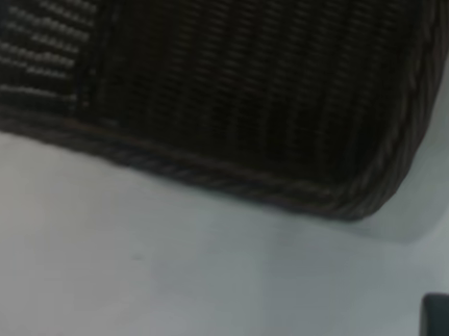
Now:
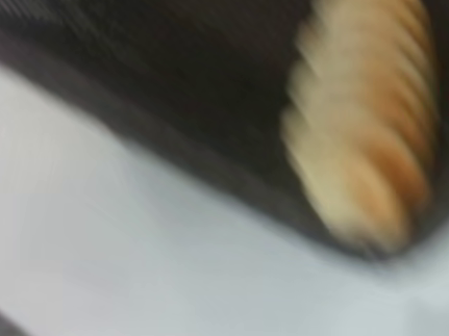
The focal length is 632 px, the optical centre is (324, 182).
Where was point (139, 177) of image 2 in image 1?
[151, 232]
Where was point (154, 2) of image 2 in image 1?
[142, 81]
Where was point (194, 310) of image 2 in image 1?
out of view
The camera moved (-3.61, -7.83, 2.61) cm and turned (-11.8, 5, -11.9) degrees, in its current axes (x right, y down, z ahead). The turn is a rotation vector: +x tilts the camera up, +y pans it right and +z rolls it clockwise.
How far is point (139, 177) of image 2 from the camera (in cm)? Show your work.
Same point in image 1: (151, 232)
Lens distortion: small
Without the rotation = (151, 232) rotated by (11.8, -5, 11.9) degrees = (95, 57)
Disparity in y = 57 − 177 = -120 px
Pixels from centre = 57 − 182 = -125 px
Depth = (focal length × move down − pixels from centre × move ahead) ÷ disparity = (632 × (-7.83) − (-125) × 2.61) ÷ (-120) = (-4948.56 − (-326.25)) ÷ (-120) = -4622.31 ÷ (-120) = 38.5 cm
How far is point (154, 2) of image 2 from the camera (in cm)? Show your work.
Same point in image 1: (142, 81)
Lens distortion: small
Without the rotation = (142, 81) rotated by (11.8, -5, 11.9) degrees = (109, -109)
Disparity in y = -109 − 2 = -111 px
Pixels from centre = -109 − 182 = -291 px
Depth = (focal length × move down − pixels from centre × move ahead) ÷ disparity = (632 × (-7.83) − (-291) × 2.61) ÷ (-111) = (-4948.56 − (-759.51)) ÷ (-111) = -4189.05 ÷ (-111) = 37.7 cm
